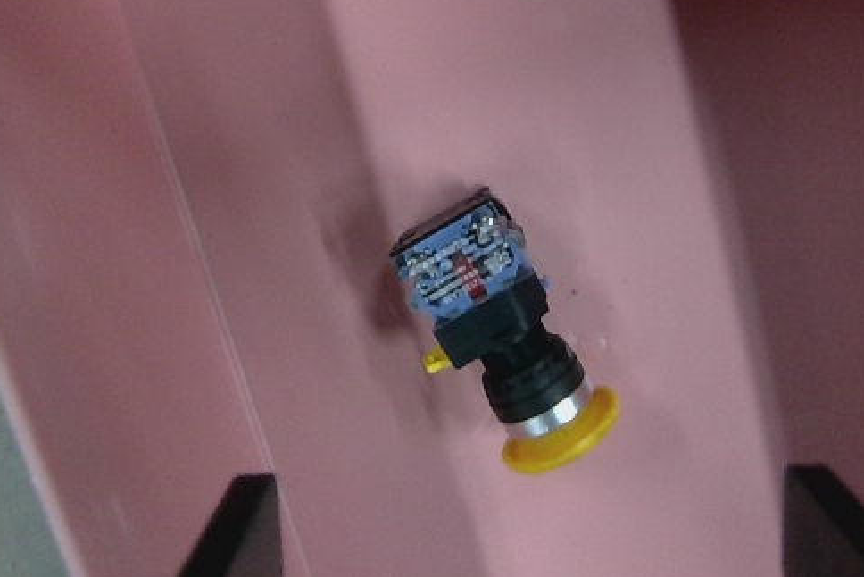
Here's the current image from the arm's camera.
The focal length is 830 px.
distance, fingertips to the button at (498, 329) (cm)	7
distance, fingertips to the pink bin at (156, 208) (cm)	14
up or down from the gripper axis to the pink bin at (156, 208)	up
